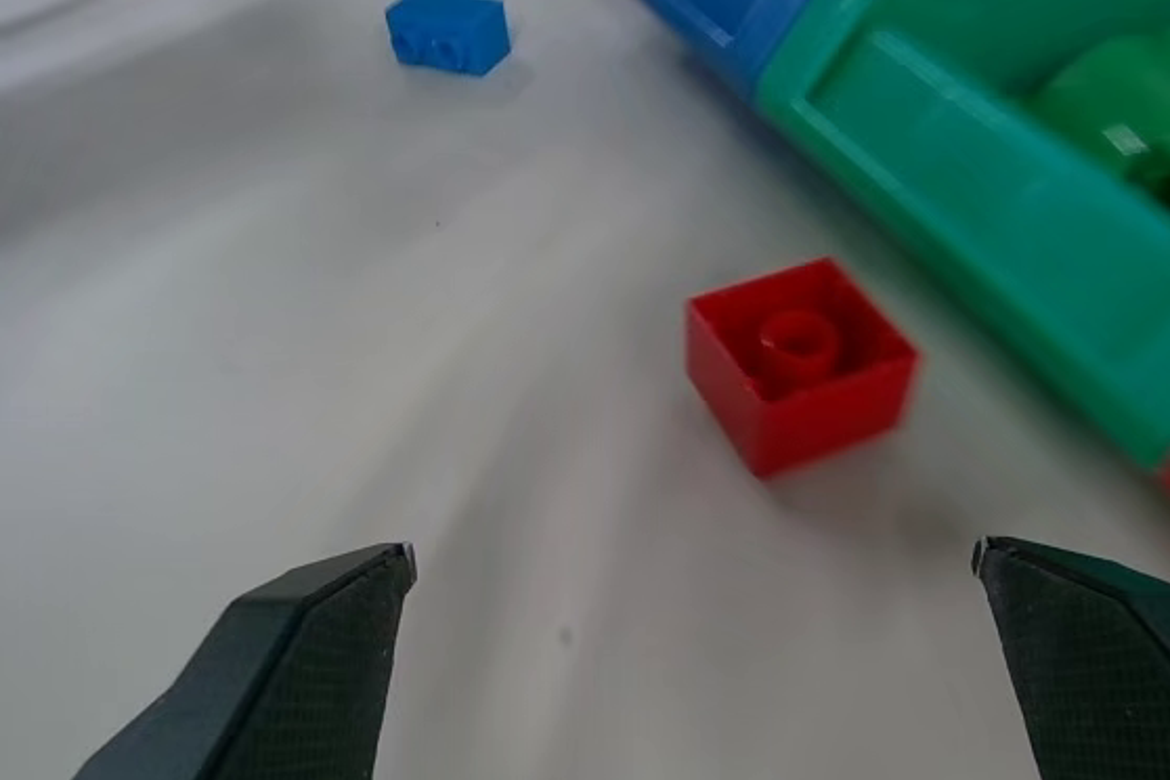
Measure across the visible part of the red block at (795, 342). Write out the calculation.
Actual size ≈ 3.7 cm
Endpoints: (772, 275), (834, 451)
Apparent size = sqrt((834 - 772)^2 + (451 - 275)^2) = 187 px
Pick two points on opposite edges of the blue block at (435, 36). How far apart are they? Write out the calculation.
Actual size ≈ 3.6 cm
Endpoints: (391, 36), (508, 36)
Apparent size = 508 - 391 = 117 px
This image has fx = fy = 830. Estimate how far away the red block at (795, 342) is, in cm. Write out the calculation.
Distance from the camera = focal length * actual size / apparent size = 830 * 3.7 / 187 = 16.4 cm
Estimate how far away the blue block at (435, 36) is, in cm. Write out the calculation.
Distance from the camera = focal length * actual size / apparent size = 830 * 3.6 / 117 = 25.5 cm
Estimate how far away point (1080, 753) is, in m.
0.08
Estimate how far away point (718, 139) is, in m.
0.24
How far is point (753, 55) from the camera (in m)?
0.18
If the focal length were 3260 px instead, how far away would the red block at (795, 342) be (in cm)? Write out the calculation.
Distance from the camera = focal length * actual size / apparent size = 3260 * 3.7 / 187 = 64.5 cm
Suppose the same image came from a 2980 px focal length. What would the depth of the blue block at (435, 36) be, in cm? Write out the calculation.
Distance from the camera = focal length * actual size / apparent size = 2980 * 3.6 / 117 = 91.7 cm
